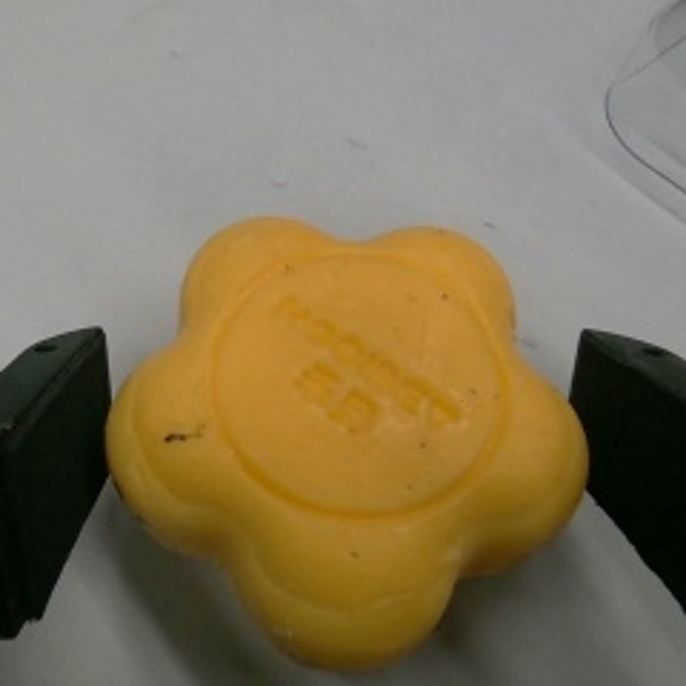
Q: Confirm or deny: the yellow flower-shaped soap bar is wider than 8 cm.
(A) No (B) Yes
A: A
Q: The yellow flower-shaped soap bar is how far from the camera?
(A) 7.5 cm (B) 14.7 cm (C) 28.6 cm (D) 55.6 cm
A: A
